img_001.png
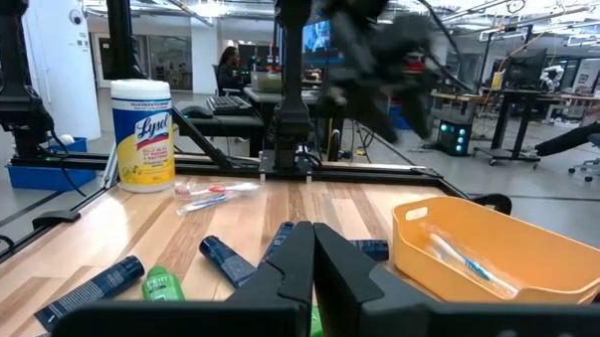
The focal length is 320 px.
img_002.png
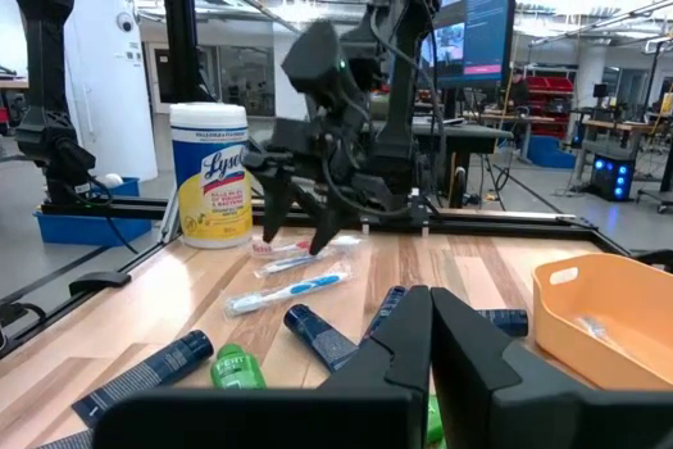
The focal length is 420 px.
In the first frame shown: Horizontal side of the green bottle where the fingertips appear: right
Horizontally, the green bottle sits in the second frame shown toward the left.
